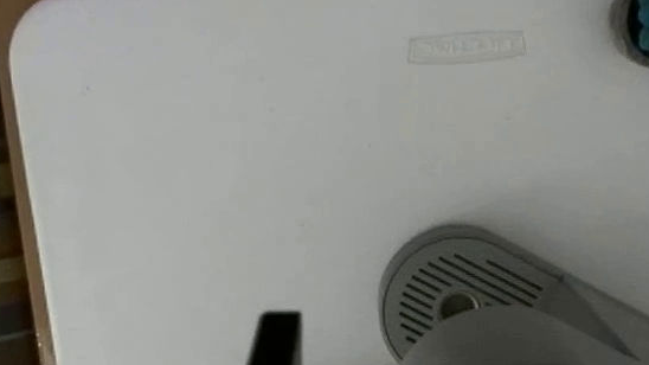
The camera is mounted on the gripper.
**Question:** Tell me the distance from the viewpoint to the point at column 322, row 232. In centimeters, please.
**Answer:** The point at column 322, row 232 sits about 60.1 cm away.

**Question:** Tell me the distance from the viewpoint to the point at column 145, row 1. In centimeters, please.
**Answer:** The point at column 145, row 1 sits about 58.3 cm away.

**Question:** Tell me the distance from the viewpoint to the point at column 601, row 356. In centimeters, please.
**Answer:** The point at column 601, row 356 sits about 36.3 cm away.

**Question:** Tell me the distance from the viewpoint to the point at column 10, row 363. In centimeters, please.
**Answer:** The point at column 10, row 363 sits about 69.2 cm away.

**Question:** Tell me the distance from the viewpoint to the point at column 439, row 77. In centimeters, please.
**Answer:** The point at column 439, row 77 sits about 58.1 cm away.

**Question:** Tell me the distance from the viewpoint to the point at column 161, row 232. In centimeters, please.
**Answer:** The point at column 161, row 232 sits about 60.7 cm away.

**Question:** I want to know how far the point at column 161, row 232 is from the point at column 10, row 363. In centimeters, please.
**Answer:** My estimate is 19.3 cm.

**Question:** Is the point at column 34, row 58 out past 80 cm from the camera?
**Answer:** No

